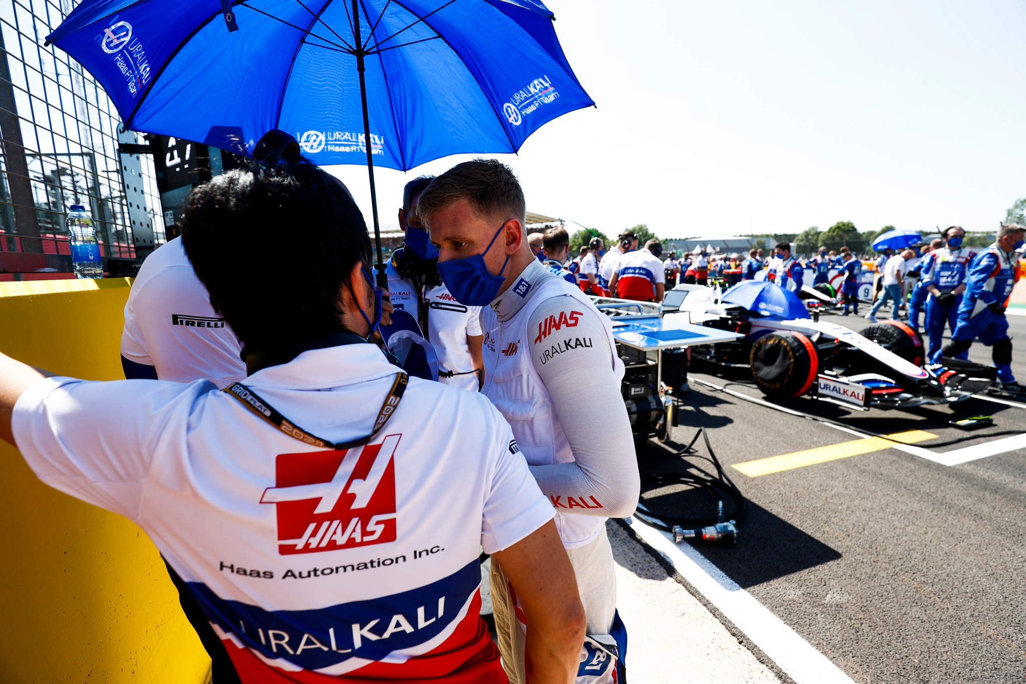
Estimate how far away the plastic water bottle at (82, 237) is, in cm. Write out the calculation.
Edge pixels: (77, 204), (90, 278)
True span ≈ 33.0 cm
Span in pixels = √((90 - 77)² + (278 - 204)²) = 75 px
Focal length ≈ 510 px
Depth = focal length × true span / span in pixels = 510 × 33.0 / 75 = 224.4 cm
